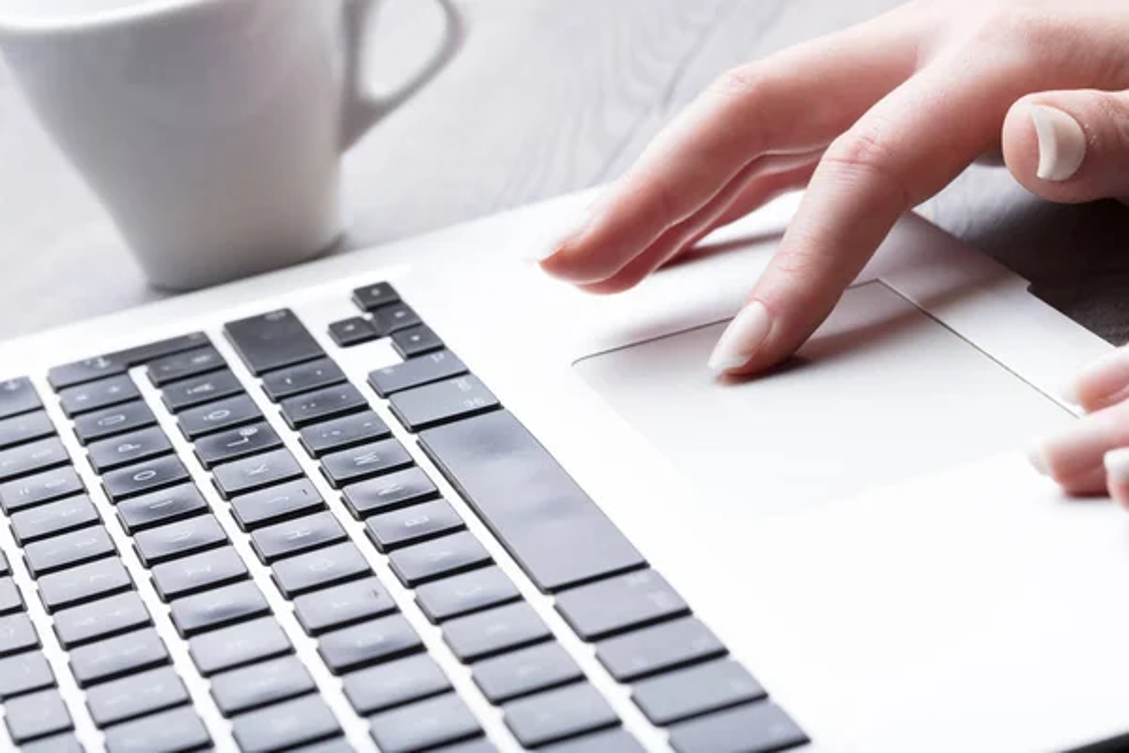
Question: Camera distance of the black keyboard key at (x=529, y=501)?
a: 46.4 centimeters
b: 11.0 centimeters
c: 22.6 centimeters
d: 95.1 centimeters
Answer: a

